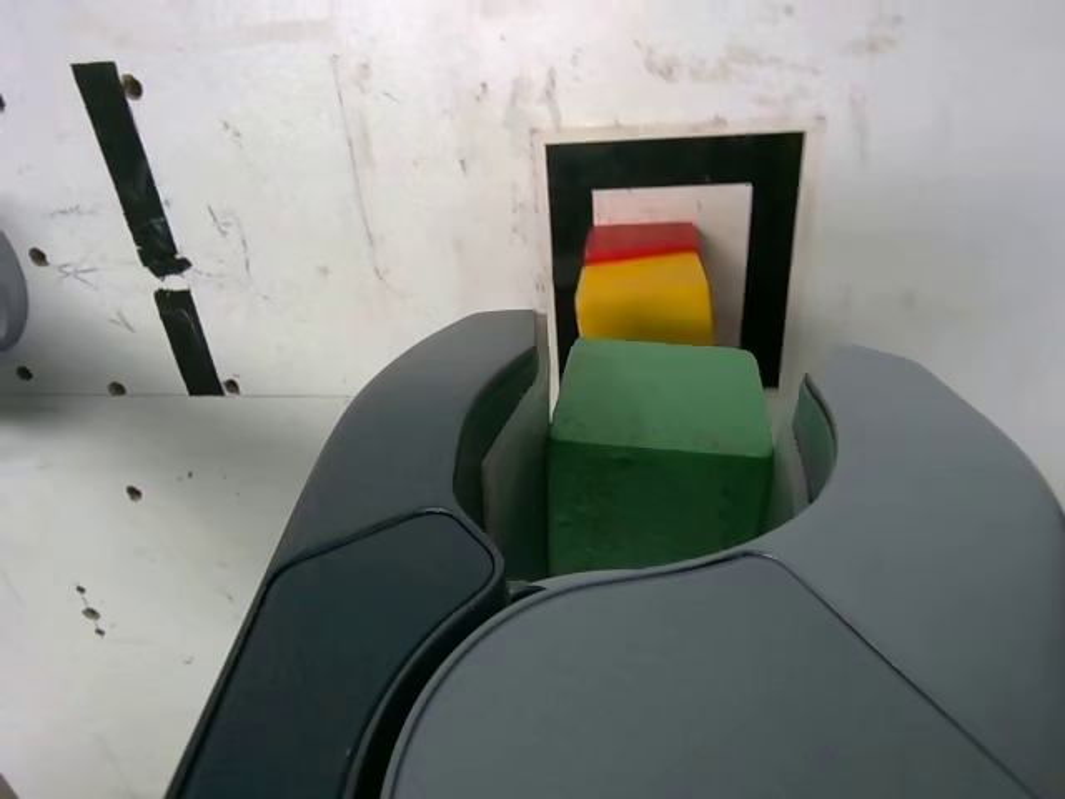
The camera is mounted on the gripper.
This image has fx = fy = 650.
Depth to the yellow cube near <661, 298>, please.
The z-distance from the camera to the yellow cube near <661, 298> is 0.211 m.
